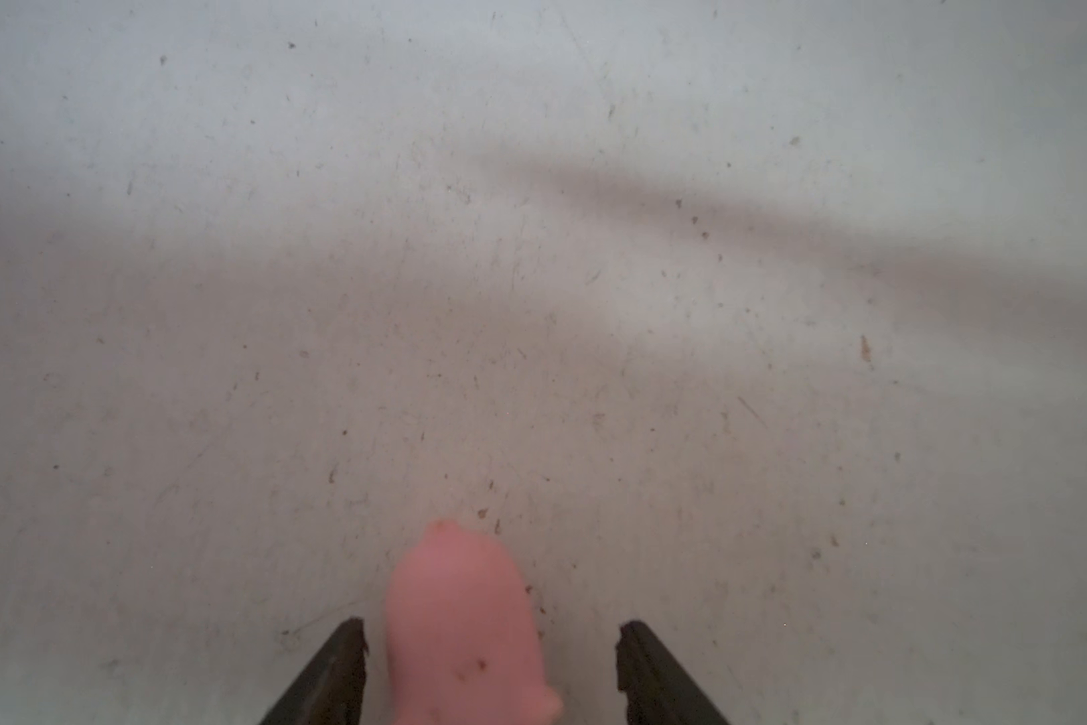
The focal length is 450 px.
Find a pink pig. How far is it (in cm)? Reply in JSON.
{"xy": [476, 705], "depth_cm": 8.1}
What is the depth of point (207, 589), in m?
0.10
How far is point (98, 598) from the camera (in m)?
0.10
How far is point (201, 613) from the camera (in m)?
0.10
